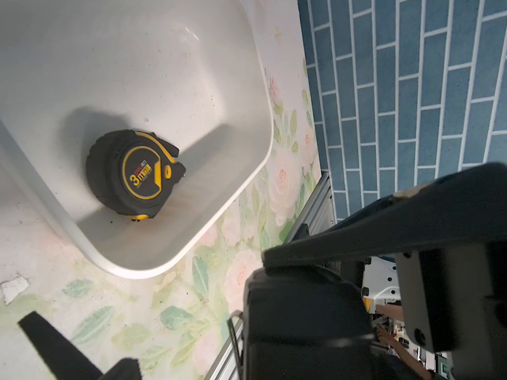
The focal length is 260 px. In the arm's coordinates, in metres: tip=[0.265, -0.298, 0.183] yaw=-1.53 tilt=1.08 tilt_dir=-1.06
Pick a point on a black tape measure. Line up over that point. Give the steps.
Black tape measure: pixel (132, 168)
Where the gripper would land: (257, 360)
Offset right in the picture ≈ 0.038 m (measured parallel to the ground, though from here the point appears left of the landing spot)
Offset up in the picture ≈ 0.076 m
Picture right, in the arm's axes = (cos(yaw), sin(yaw)) = (cos(-1.53), sin(-1.53)) = (0.041, -0.999)
Picture up, in the arm's axes = (-sin(yaw), cos(yaw)) = (0.999, 0.041)
Move = offset right · picture right + offset up · picture up = 0.038 · (0.041, -0.999) + 0.076 · (0.999, 0.041) = (0.077, -0.035) m
New position = tip + move = (0.265, -0.298) + (0.077, -0.035) = (0.342, -0.333) m
Distance to move = √(0.077² + (-0.035)²) = 0.085 m
Already lined up (within 0.02 m)? 0.085 ≥ 0.02, so no
